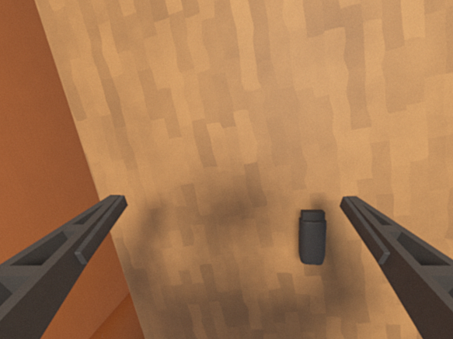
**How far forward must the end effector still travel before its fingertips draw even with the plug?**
0.6 inches

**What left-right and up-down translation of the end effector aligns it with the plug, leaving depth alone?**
2.1 inches to the right / 1.8 inches down

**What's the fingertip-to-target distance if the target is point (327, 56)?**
4.3 inches

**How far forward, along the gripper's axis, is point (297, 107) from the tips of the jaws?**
2.3 inches

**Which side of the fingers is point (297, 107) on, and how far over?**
1.7 inches to the right

